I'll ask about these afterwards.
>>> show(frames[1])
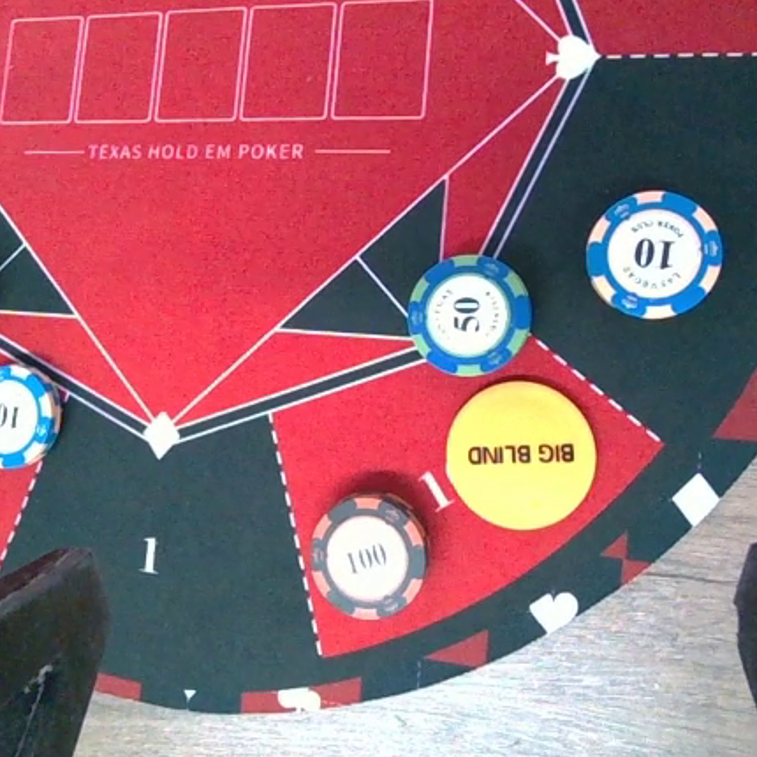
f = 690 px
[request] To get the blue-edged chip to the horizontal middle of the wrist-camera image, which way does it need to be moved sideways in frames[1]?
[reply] left
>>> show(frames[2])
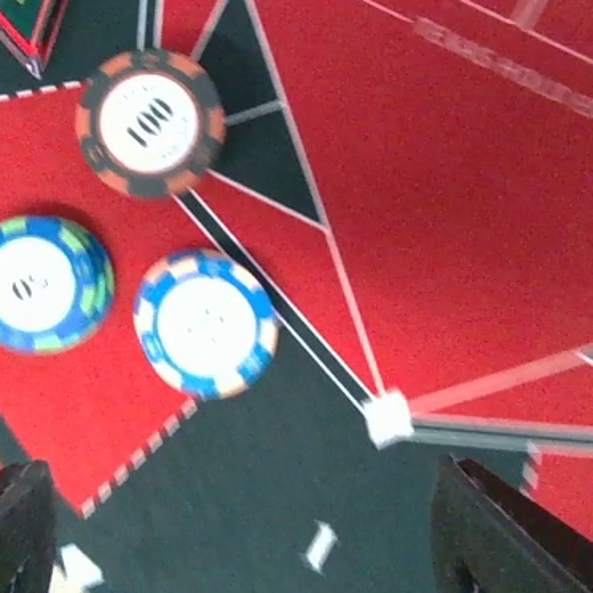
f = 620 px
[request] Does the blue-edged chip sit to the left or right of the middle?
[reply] left
